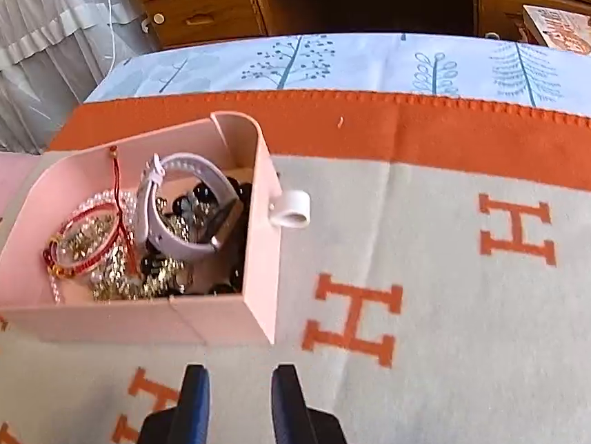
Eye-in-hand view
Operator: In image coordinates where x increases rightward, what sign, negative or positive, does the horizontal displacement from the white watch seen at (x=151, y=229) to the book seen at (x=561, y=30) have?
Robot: positive
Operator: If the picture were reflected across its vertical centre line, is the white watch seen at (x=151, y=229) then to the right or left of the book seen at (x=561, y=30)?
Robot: right
